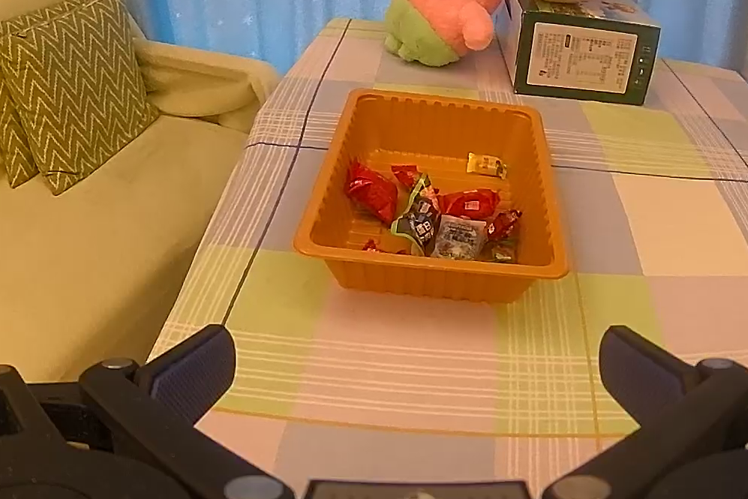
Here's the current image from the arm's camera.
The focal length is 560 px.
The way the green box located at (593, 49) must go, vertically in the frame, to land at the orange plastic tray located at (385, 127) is down.
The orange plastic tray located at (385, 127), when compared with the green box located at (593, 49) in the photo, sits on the left.
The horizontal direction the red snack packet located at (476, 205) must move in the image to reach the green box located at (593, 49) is right.
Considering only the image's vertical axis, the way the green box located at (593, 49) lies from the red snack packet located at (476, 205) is up.
